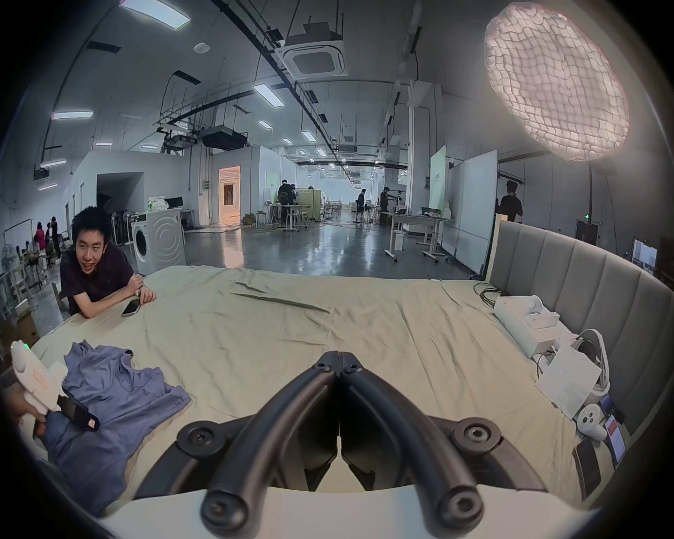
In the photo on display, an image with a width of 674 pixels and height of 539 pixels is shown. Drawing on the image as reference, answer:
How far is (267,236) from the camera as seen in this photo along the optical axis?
15.463 ft

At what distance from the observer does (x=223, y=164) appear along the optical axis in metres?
6.08

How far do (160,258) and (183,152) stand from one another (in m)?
6.40

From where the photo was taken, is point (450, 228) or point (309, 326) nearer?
point (309, 326)

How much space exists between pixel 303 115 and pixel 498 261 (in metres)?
7.40

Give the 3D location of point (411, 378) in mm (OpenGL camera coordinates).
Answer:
(164, -236, -376)

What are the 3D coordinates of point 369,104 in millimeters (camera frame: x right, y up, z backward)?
(1101, 5682, -5263)

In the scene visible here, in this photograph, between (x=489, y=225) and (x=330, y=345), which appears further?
(x=489, y=225)

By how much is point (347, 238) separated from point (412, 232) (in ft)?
7.08

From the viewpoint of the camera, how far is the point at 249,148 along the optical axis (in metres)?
5.96

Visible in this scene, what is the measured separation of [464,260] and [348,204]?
4.74 meters

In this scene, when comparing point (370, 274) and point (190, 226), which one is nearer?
point (370, 274)

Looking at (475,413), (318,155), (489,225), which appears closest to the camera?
(475,413)

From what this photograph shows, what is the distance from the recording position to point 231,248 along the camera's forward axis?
365.2cm

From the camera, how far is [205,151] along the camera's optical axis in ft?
18.19

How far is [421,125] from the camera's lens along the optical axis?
4580 millimetres

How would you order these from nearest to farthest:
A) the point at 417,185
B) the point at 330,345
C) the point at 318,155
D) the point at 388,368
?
the point at 388,368
the point at 330,345
the point at 417,185
the point at 318,155

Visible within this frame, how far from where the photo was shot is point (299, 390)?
2.79 inches

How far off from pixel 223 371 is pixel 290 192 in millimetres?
6301

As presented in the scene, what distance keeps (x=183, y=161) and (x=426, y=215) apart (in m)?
8.15

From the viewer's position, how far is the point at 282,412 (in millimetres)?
58

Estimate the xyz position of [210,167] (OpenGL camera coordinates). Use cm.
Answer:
(-484.2, 392.7, -600.8)

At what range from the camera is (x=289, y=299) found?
0.71 meters
